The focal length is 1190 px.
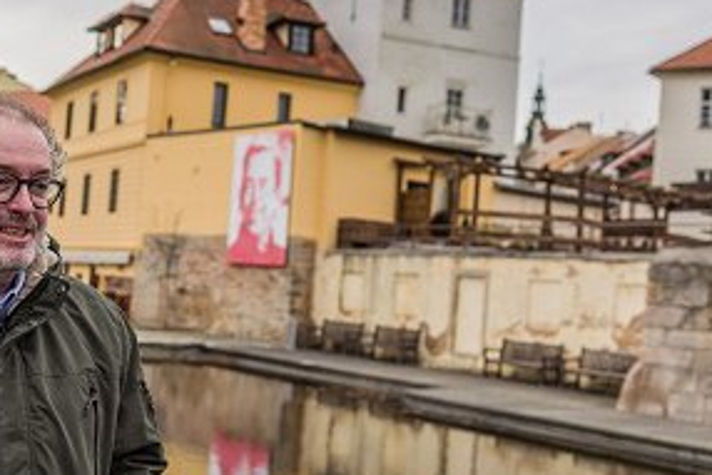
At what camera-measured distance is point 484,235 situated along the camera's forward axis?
25.4m

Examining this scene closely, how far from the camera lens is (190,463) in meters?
11.9

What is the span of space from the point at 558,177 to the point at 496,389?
6.28m

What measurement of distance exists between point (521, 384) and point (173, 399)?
24.7 feet

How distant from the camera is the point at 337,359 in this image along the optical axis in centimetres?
2520

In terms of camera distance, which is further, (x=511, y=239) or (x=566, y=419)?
(x=511, y=239)

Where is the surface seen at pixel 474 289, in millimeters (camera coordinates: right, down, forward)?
(2416, 1080, 24768)

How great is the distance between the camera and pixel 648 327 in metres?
18.6

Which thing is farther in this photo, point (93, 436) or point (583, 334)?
point (583, 334)

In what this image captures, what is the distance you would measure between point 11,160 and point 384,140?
27.8 meters

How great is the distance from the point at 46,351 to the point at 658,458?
13.0m

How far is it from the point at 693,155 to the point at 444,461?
3224 centimetres

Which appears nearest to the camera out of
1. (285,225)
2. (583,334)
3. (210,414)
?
(210,414)

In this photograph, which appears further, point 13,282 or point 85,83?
point 85,83

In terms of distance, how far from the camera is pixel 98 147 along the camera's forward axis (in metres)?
39.2

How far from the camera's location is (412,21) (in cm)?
4119

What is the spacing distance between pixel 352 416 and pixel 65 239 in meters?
25.8

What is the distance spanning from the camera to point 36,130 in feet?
8.18

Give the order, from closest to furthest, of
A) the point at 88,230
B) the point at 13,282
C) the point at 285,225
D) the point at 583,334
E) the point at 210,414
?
the point at 13,282 < the point at 210,414 < the point at 583,334 < the point at 285,225 < the point at 88,230

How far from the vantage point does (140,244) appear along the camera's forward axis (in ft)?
113

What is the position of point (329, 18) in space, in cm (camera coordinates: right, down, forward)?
(-95, -772, 4229)

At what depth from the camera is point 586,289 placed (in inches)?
885

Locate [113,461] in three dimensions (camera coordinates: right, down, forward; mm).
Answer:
(-556, 513, 2695)
